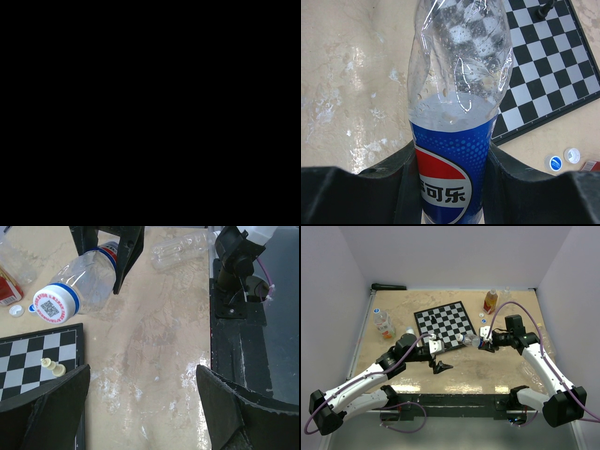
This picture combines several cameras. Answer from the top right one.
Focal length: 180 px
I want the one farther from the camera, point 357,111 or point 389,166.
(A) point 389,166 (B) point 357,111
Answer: B
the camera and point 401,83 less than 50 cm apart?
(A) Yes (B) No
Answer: A
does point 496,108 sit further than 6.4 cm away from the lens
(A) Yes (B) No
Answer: A
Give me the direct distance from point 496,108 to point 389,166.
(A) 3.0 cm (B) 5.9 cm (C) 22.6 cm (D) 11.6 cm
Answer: B
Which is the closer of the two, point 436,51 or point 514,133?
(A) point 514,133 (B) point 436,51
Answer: B
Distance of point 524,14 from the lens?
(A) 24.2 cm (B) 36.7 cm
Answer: B
